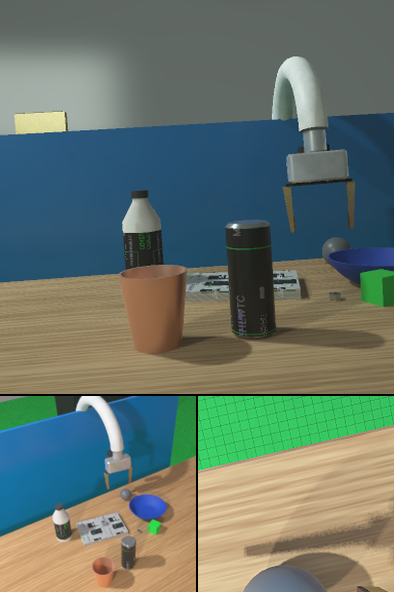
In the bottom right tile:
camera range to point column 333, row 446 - 22.0cm
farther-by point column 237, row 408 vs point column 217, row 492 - 72.5cm
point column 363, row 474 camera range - 22.4cm
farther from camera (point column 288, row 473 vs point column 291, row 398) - point column 291, row 398
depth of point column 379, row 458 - 22.6cm
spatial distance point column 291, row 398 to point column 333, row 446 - 78.1cm
